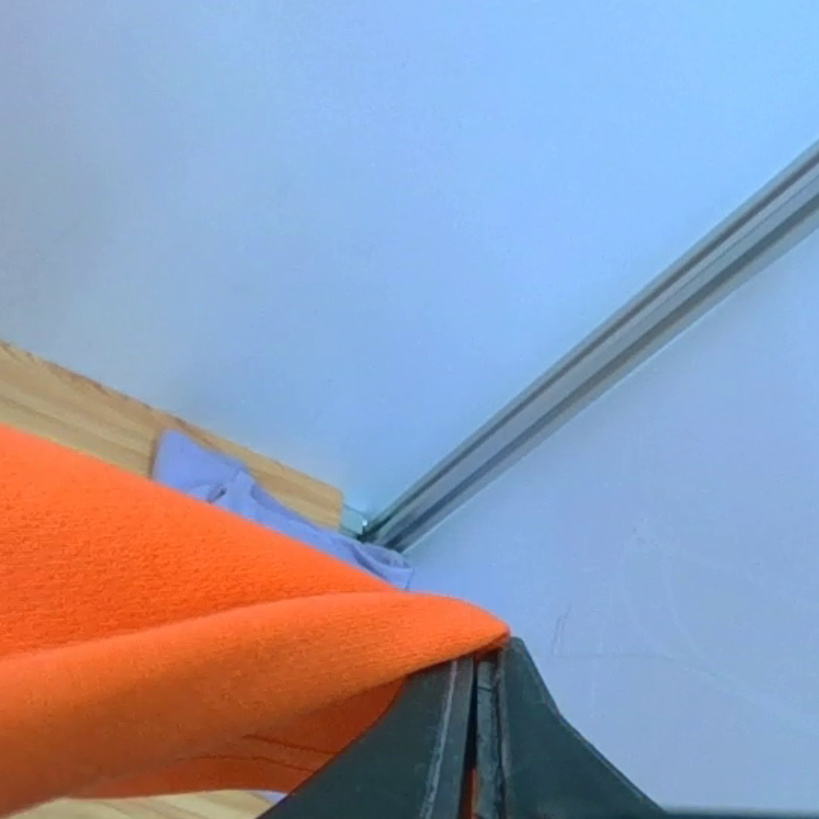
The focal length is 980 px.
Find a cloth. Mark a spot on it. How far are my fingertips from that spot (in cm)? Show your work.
Where the fingertips would meet: pixel (466, 645), depth ≈ 14.9 cm
Cloth: pixel (204, 466), depth ≈ 76.3 cm
Forward = object depth − fingertip depth = 76.3 − 14.9 = 61.4 cm
Right of the fingertips ≈ -20.7 cm
Down from the fingertips ≈ -6.9 cm
Straight-line distance = √(forward² + right² + down²) = √(61.4² + (-20.7)² + (-6.9)²) = 65.2 cm
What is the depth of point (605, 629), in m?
0.635
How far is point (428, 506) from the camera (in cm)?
85.9
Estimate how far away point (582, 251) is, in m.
0.670
